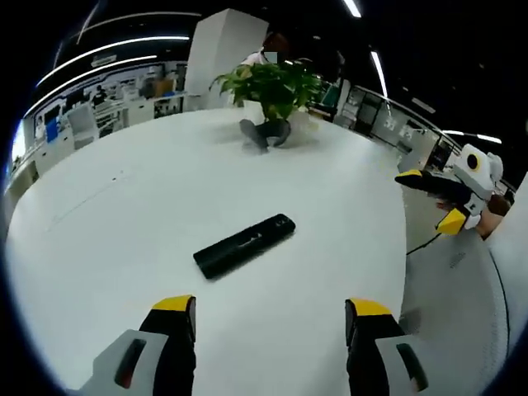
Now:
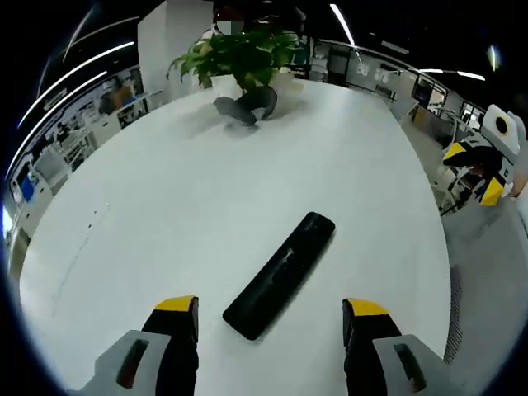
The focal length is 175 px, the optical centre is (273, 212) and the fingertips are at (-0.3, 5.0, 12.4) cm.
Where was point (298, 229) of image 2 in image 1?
[267, 221]
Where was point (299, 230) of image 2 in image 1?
[267, 222]
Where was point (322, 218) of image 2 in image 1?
[288, 219]
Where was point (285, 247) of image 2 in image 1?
[254, 229]
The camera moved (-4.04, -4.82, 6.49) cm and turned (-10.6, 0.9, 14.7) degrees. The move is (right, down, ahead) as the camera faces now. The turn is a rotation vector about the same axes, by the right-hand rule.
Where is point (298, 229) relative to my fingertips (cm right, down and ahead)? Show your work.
Same point in image 1: (267, 221)
Lens distortion: small
Without the rotation = (267, 221) rotated by (10.6, -0.9, -14.7) degrees = (263, 190)
Disparity in y = 190 - 229 = -39 px
Pixels from centre = 190 - 212 = -22 px
Depth = (focal length · move down - pixels from centre · move ahead) / disparity = (175 · (-4.82) - (-22) · 6.49) / (-39) = (-843.5 - (-142.78)) / (-39) = -700.72 / (-39) = 18.0 cm
Right of the camera = (x - centre x) · depth / focal length = (298 - 273) · 18.0 / 175 = 2.6 cm
Down from the camera = (y - centre y) · depth / focal length = (229 - 212) · 18.0 / 175 = 1.7 cm
From the fingertips = (right, down, depth) - fingertips = (2.6, 1.7, 18.0) - (-0.3, 5.0, 12.4) = (2.9, -3.3, 5.6) cm
Would closing now pinch that exact spot? no
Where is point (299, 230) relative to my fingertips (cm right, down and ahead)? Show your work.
Same point in image 1: (267, 222)
Lens distortion: small
Without the rotation = (267, 222) rotated by (10.6, -0.9, -14.7) degrees = (263, 191)
Disparity in y = 191 - 230 = -39 px
Pixels from centre = 191 - 212 = -21 px
Depth = (focal length · move down - pixels from centre · move ahead) / disparity = (175 · (-4.82) - (-21) · 6.49) / (-39) = (-843.5 - (-136.29)) / (-39) = -707.21 / (-39) = 18.1 cm
Right of the camera = (x - centre x) · depth / focal length = (299 - 273) · 18.1 / 175 = 2.7 cm
Down from the camera = (y - centre y) · depth / focal length = (230 - 212) · 18.1 / 175 = 1.9 cm
From the fingertips = (right, down, depth) - fingertips = (2.7, 1.9, 18.1) - (-0.3, 5.0, 12.4) = (3.0, -3.1, 5.7) cm
Would closing now pinch that exact spot? no
